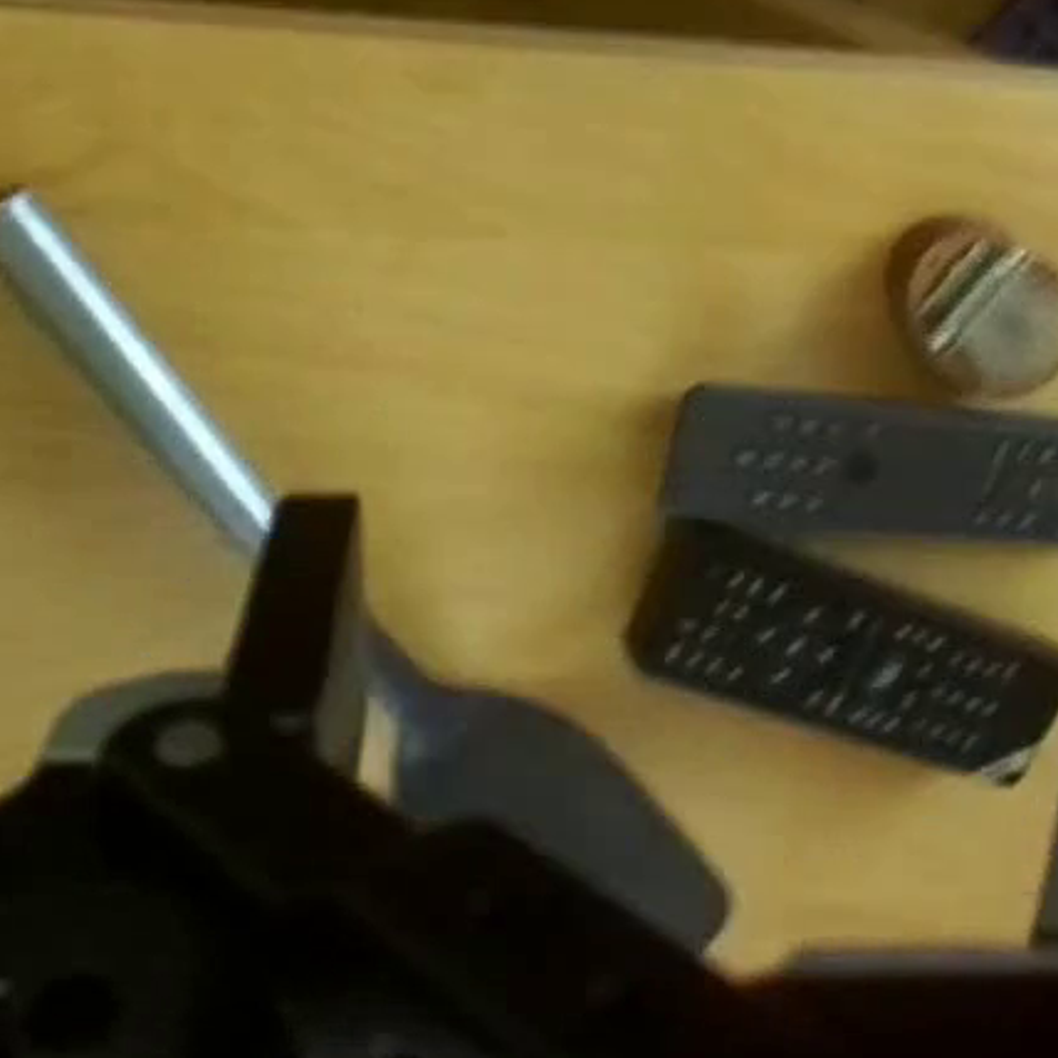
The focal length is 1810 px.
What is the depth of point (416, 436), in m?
0.551
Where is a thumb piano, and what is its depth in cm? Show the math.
Position in the image: (987, 307)
Edges: (904, 232), (1051, 379)
Size in the image = √((1051 - 904)² + (379 - 232)²) = 208 px
Real size ≈ 6.5 cm
Depth = focal length × real size / size in the image = 1810 × 6.5 / 208 = 56.6 cm
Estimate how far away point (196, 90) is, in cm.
50.5
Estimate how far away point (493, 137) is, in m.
0.524
